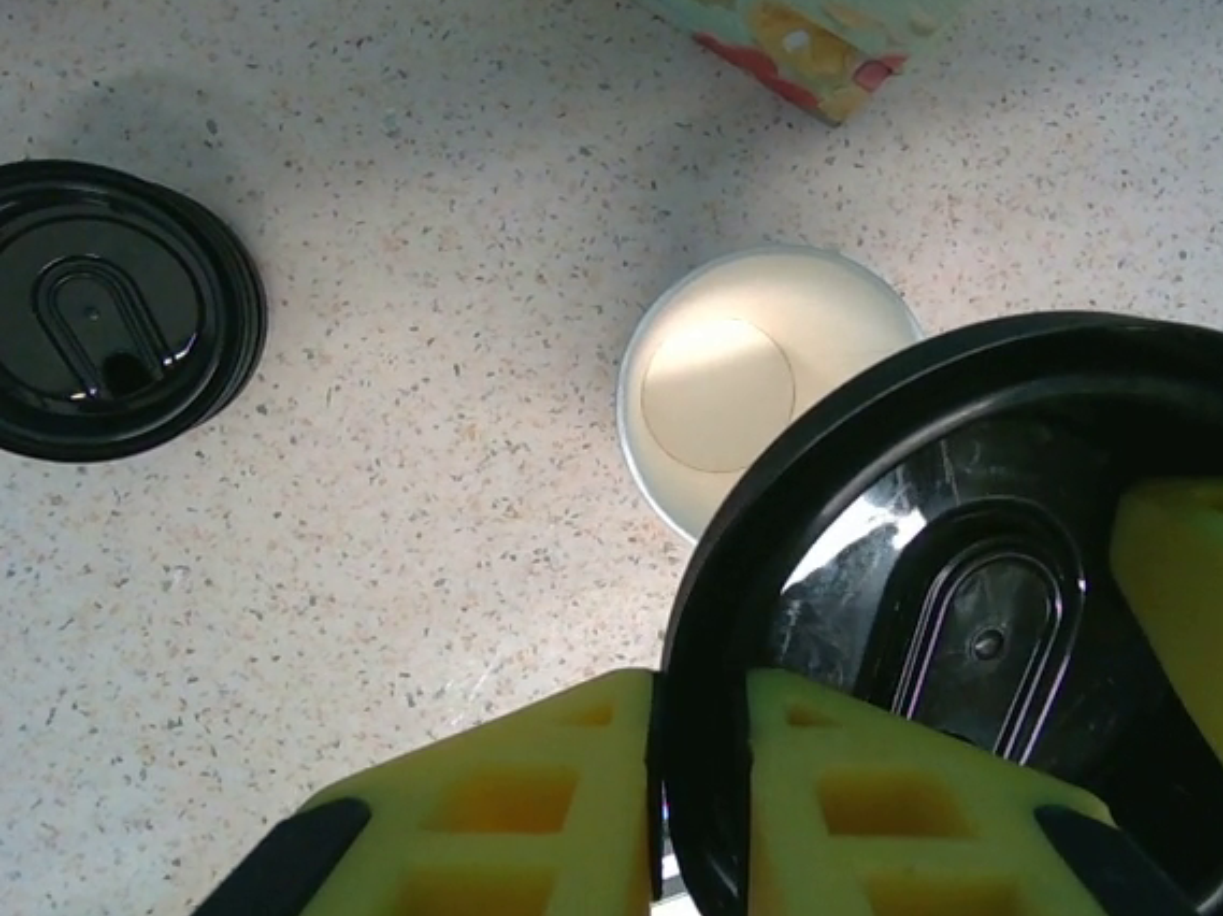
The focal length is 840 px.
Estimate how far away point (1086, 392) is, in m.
0.086
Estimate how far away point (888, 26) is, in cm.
24.9
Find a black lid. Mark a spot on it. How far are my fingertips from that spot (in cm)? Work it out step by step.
Where the fingertips would meet: at (699, 712), depth ~ 9.3 cm
Black lid: at (132, 293), depth ~ 26.6 cm
Forward = object depth - fingertip depth = 26.6 - 9.3 = 17.3 cm
Right of the fingertips ~ -18.0 cm
Down from the fingertips ~ -7.0 cm
Straight-line distance = sqrt(forward**2 + right**2 + down**2) = sqrt(17.3**2 + (-18.0)**2 + (-7.0)**2) = 25.9 cm
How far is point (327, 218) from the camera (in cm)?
31.2
